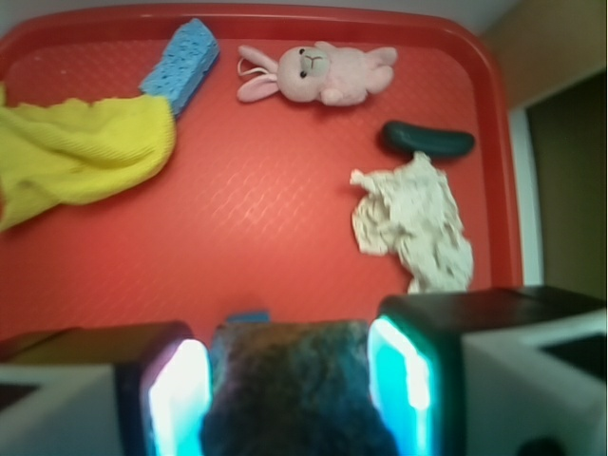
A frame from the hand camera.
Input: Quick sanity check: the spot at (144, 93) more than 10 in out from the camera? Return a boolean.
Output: False
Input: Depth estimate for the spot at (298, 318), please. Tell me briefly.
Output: Approximately 8.6 in.
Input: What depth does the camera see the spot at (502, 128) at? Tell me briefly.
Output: Somewhere near 8.9 in.
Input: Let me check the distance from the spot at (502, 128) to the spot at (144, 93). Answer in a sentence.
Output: The distance is about 10.1 in.
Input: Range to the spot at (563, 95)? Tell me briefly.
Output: Roughly 8.5 in.
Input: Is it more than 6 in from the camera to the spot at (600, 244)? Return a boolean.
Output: True
